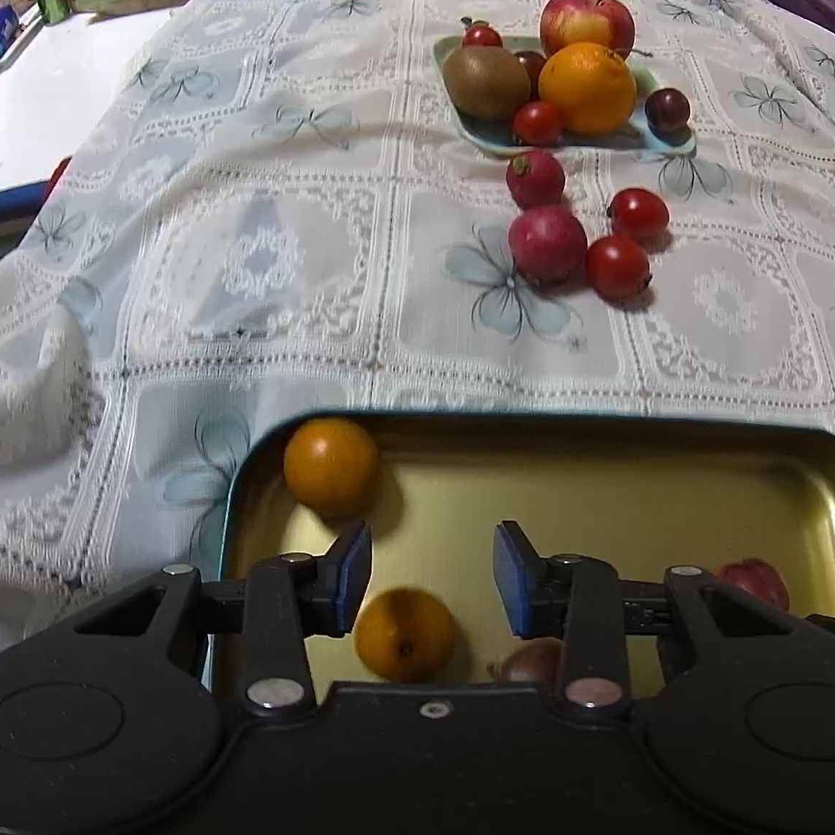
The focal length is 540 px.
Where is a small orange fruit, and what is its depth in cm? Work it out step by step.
Position in the image: (332, 460)
Edge pixels: (319, 514), (343, 418)
Size in the image = √((343 - 319)² + (514 - 418)²) = 99 px
Physical size ≈ 3.8 cm
Depth = focal length · physical size / size in the image = 540 · 3.8 / 99 = 20.7 cm
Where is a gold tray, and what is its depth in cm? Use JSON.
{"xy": [646, 496], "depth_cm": 23.8}
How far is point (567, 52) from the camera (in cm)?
30.2
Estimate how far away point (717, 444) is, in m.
0.239
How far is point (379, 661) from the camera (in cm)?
17.2
